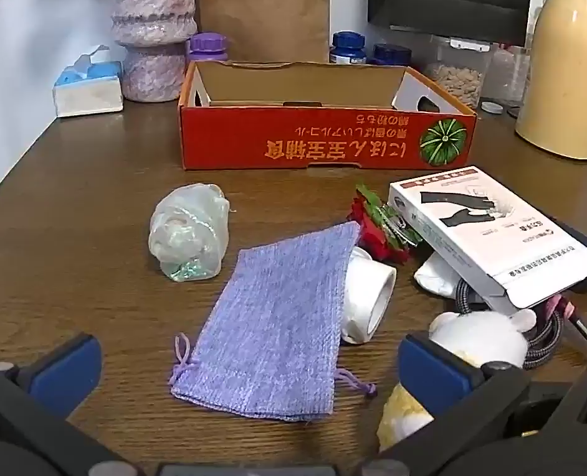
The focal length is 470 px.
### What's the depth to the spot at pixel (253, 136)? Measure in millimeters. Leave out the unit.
464

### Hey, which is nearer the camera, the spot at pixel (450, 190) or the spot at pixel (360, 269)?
spot at pixel (360, 269)

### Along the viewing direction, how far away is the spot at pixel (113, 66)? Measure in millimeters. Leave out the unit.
649

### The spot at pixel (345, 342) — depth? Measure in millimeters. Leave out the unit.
289

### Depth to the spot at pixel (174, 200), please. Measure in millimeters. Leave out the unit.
309

